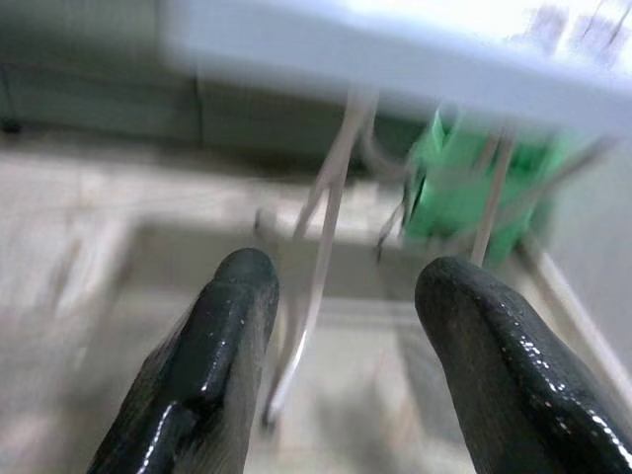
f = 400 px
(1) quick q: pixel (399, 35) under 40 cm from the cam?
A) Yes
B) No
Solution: A
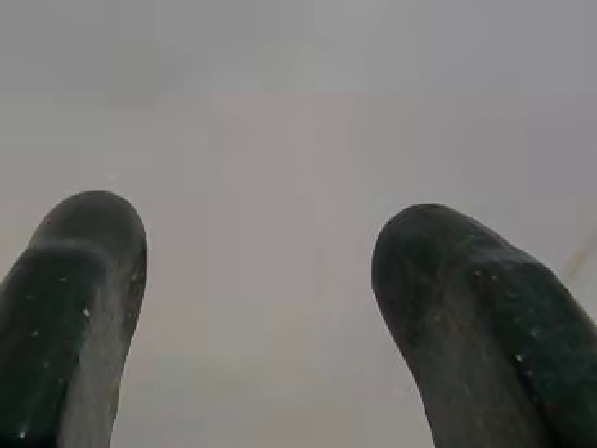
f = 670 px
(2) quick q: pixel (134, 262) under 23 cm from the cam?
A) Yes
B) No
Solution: A
